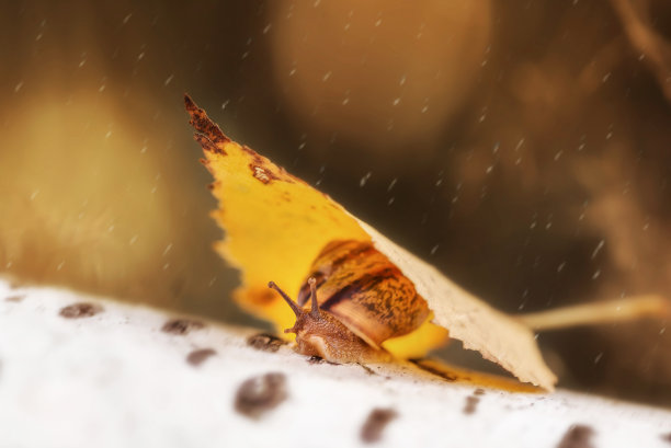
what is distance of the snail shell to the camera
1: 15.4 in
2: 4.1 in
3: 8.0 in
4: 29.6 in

2: 4.1 in

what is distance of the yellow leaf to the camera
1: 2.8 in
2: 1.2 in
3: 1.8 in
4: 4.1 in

4: 4.1 in

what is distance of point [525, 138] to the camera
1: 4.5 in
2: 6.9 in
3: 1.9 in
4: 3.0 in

1: 4.5 in

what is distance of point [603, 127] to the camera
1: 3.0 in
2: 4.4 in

2: 4.4 in

